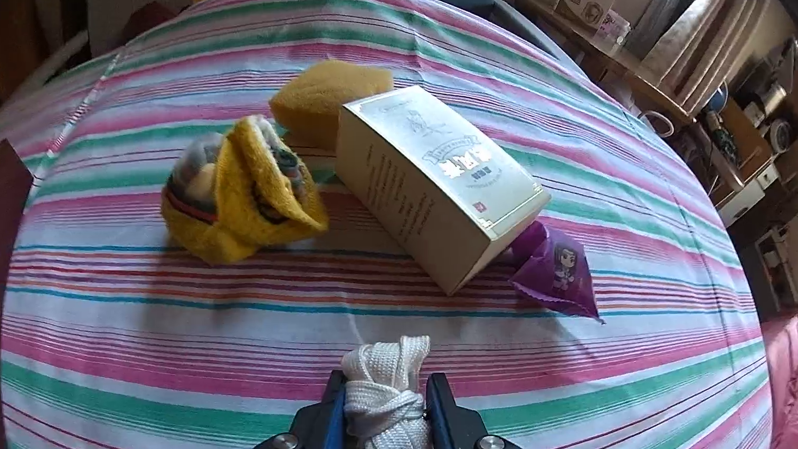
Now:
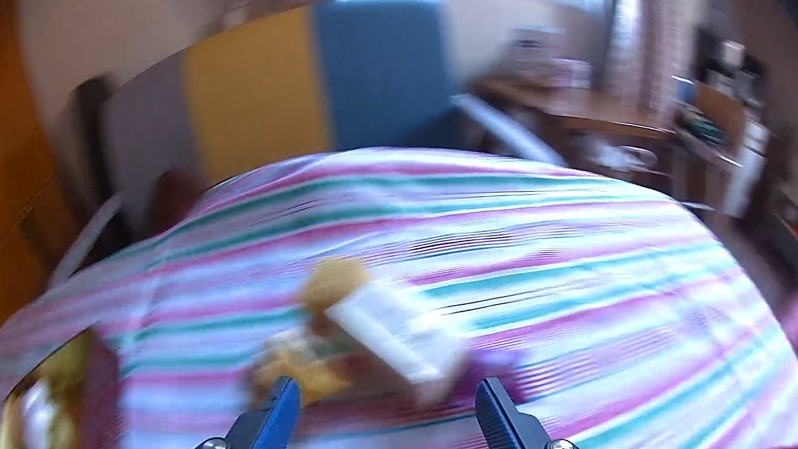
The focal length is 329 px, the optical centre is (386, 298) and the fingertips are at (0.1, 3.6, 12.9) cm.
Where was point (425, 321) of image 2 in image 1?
[483, 152]
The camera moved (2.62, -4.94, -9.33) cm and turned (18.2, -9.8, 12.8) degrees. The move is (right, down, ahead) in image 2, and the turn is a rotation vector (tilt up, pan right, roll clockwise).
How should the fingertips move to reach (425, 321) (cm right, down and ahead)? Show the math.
In image 1: (483, 152)
Lens distortion: too large to triangulate
Depth ≈ 23.7 cm
Right of the camera = (x - centre x) × depth / focal length = (425 - 386) × 23.7 / 329 = 2.8 cm
Down from the camera = (y - centre y) × depth / focal length = (321 - 298) × 23.7 / 329 = 1.7 cm
Offset = (right, down, depth) - fingertips = (2.8, 1.7, 23.7) - (0.1, 3.6, 12.9) = (2.7, -1.9, 10.8) cm
Between the fingers? no
